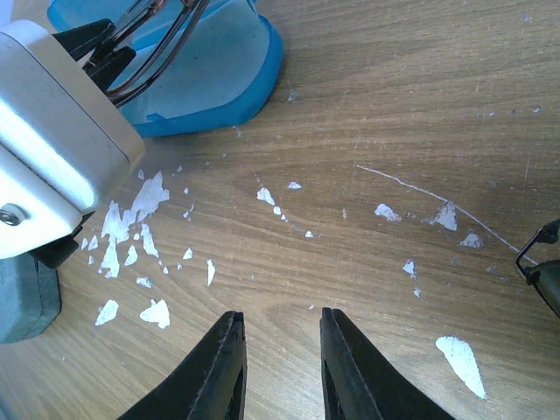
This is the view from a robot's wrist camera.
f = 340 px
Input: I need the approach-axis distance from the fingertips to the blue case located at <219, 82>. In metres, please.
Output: 0.153 metres
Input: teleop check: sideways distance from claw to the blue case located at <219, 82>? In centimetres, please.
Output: 3.9 centimetres to the left
